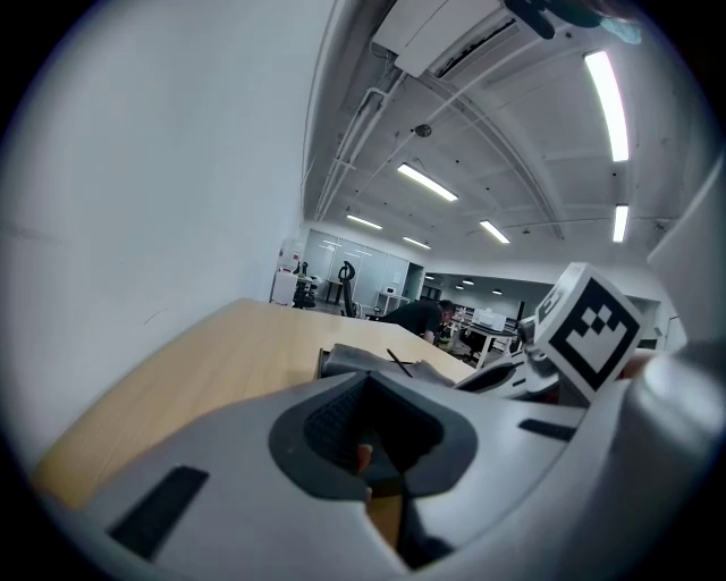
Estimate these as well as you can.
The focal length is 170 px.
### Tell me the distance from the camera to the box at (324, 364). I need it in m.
Its depth is about 0.28 m.

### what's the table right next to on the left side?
the table is next to a plain white wall.

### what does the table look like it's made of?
it looks like light-coloured wood.

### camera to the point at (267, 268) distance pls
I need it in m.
It's about 1.55 m away.

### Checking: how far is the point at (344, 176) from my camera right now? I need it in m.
About 2.55 m from the camera.

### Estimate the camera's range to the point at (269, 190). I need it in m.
Around 0.91 m.

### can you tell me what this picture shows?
it's a fisheye view from a grey and black gripper over a table by a white wall, with a large office-like room, long ceiling lights and a person in dark clothes in the background.

